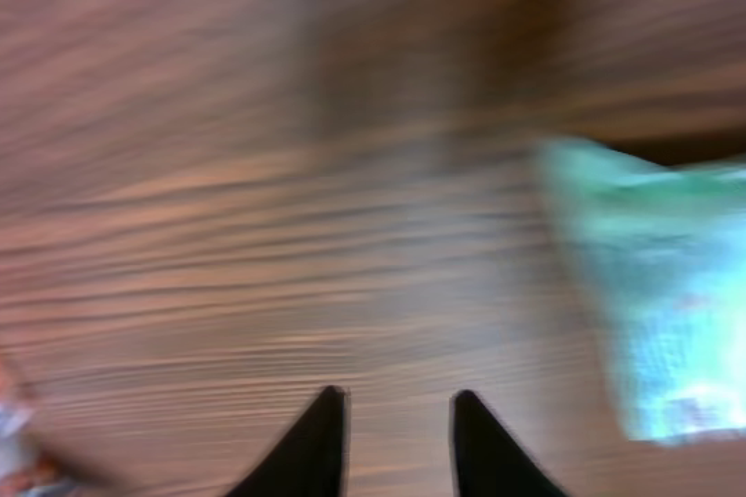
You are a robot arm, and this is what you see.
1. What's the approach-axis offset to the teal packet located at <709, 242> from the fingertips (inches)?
~1.5 in
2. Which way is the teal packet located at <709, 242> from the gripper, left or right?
right
